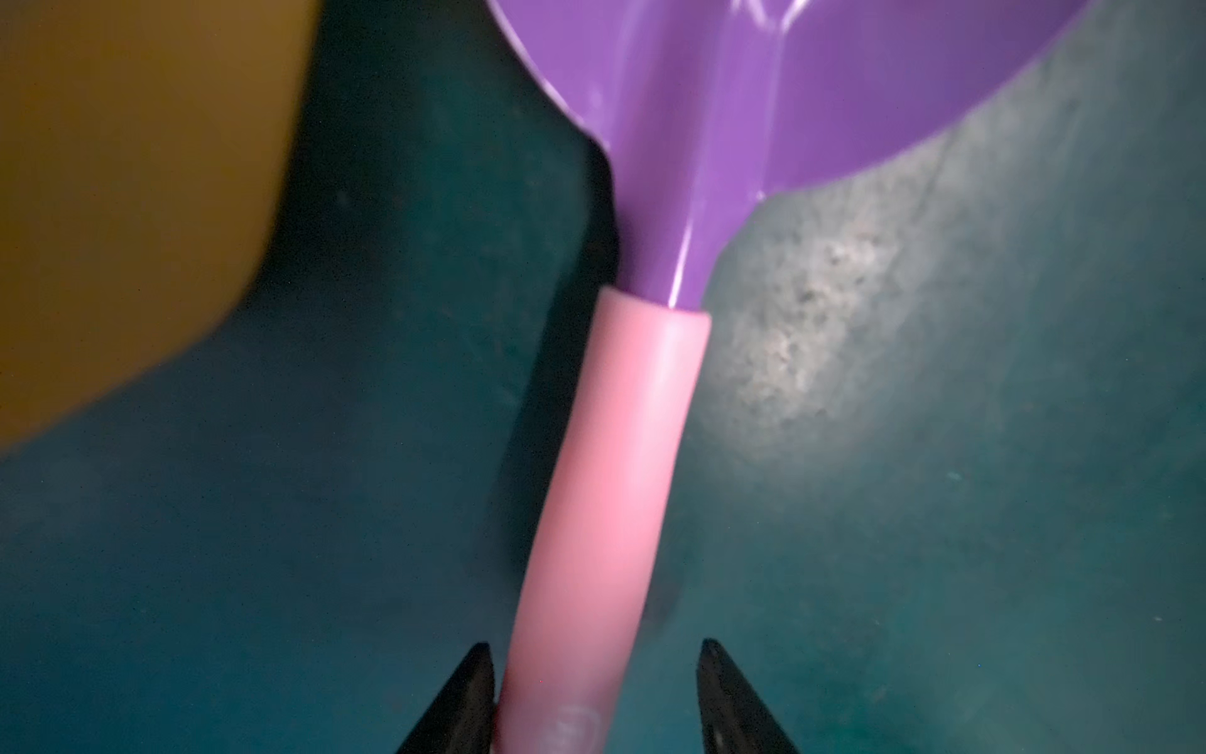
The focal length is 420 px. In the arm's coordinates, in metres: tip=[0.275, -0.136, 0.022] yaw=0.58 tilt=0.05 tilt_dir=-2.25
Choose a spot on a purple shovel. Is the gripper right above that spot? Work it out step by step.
Purple shovel: at (810, 76)
Where the gripper would land: (600, 588)
Error right in the picture ≈ 0.027 m
Error up in the picture ≈ 0.097 m
Picture right, in the arm's axes = (cos(yaw), sin(yaw)) = (cos(0.58), sin(0.58)) = (0.836, 0.548)
Picture up, in the arm's axes = (-sin(yaw), cos(yaw)) = (-0.548, 0.836)
Move = error right * picture right + error up * picture up = 0.027 * (0.836, 0.548) + 0.097 * (-0.548, 0.836) = (-0.031, 0.096) m
Goal = tip + move = (0.275, -0.136) + (-0.031, 0.096) = (0.244, -0.040) m
Length of the move = sqrt((-0.031)^2 + 0.096^2) = 0.101 m
Lined up (within 0.02 m)? 0.101 >= 0.02, so no
